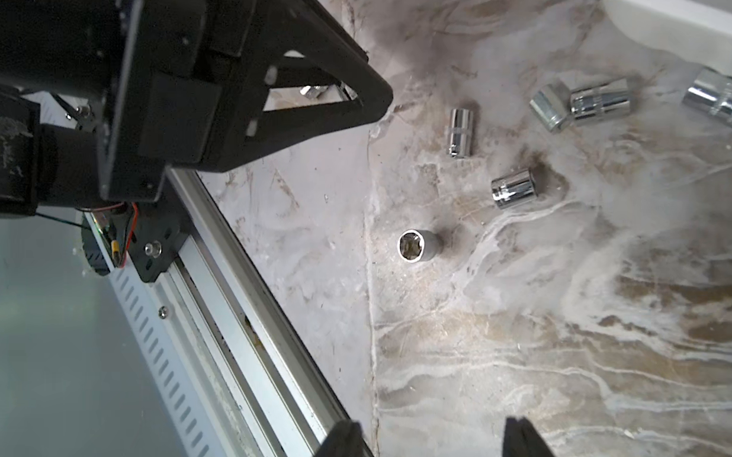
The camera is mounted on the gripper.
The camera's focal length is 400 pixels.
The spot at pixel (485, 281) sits 21.6 centimeters from the camera.
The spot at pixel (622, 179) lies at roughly 17.6 centimeters from the camera.
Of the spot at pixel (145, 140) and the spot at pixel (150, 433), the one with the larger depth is the spot at pixel (150, 433).
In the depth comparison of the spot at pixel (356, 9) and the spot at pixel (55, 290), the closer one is the spot at pixel (356, 9).
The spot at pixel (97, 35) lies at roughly 11.7 centimeters from the camera.
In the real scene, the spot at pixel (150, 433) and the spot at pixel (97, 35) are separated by 35.6 centimeters, point to point.
